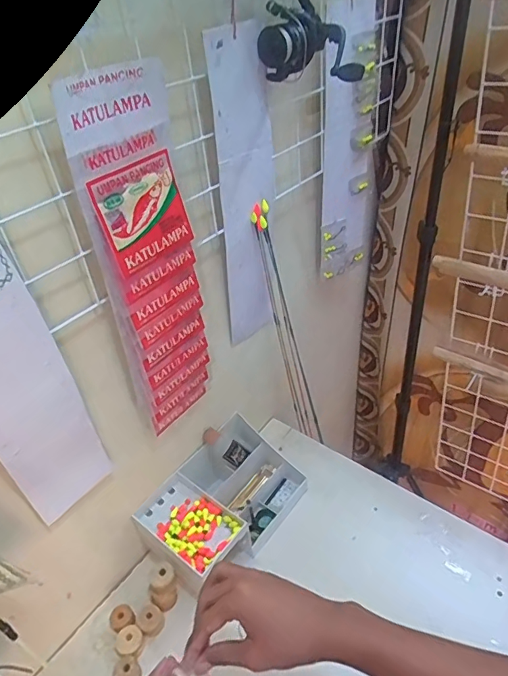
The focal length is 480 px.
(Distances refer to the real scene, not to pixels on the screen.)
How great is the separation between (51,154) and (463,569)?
28.34 inches

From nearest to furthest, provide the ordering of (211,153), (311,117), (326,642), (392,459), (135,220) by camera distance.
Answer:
(326,642), (135,220), (211,153), (311,117), (392,459)

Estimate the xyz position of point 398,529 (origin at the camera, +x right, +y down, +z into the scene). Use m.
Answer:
(0.218, 0.289, 0.719)

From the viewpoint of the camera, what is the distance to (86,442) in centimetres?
54.1

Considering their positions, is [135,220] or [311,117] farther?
[311,117]

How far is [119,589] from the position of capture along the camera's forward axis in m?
0.693

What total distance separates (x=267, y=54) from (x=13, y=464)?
1.658ft

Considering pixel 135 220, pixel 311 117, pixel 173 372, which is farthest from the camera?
pixel 311 117

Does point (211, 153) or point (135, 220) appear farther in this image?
point (211, 153)

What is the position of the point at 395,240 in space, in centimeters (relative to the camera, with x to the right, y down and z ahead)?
(27.0, -18.6, 89.6)

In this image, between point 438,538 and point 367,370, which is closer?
point 438,538

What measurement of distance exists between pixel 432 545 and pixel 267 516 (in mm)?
245

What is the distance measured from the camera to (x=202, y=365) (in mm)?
648

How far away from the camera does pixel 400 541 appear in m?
0.709

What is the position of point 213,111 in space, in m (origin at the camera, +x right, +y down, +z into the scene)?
(-0.043, -0.246, 0.510)

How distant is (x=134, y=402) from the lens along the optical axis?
60.2 cm

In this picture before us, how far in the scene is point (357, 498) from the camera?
75.8 cm

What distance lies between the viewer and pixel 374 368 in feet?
3.751

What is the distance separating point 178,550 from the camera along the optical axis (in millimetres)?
639

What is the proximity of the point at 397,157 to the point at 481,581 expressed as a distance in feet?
2.228

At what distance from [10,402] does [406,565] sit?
0.575m

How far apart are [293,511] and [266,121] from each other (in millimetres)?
565

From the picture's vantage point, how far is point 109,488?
2.036 ft
